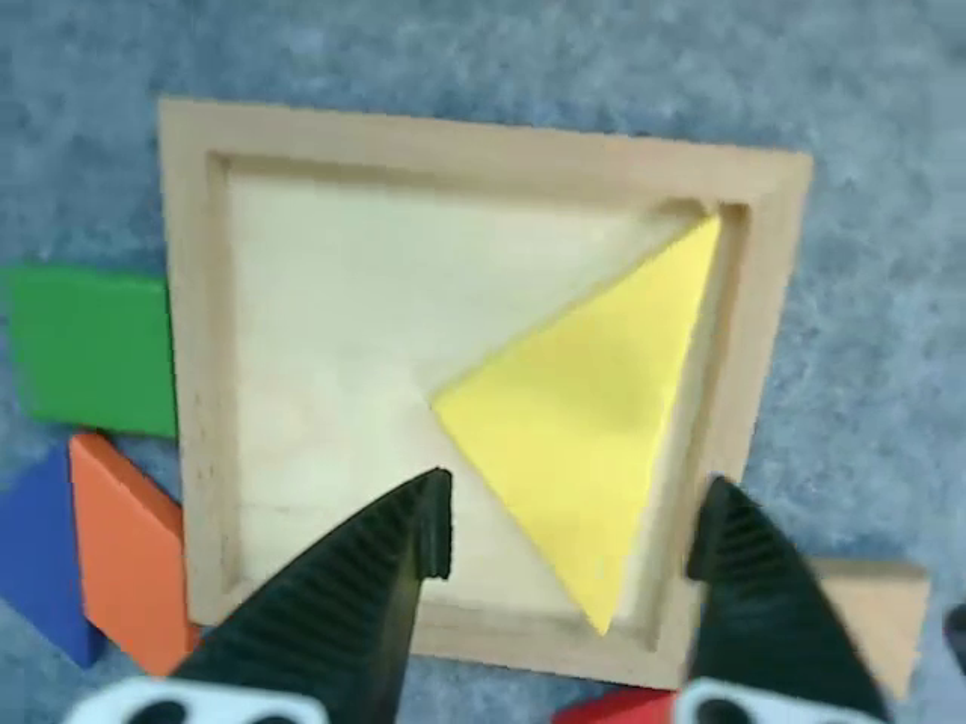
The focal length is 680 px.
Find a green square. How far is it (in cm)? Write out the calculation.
Pixel: (89, 350)
Edges: (11, 352), (172, 352)
Apparent size = 172 − 11 = 161 px
Real size ≈ 3.5 cm
Distance = focal length × real size ÷ apparent size = 680 × 3.5 ÷ 161 = 14.8 cm
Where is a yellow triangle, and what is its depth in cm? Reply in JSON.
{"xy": [606, 408], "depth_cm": 14.0}
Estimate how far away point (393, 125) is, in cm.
12.8
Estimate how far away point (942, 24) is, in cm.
12.2
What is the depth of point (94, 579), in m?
0.160
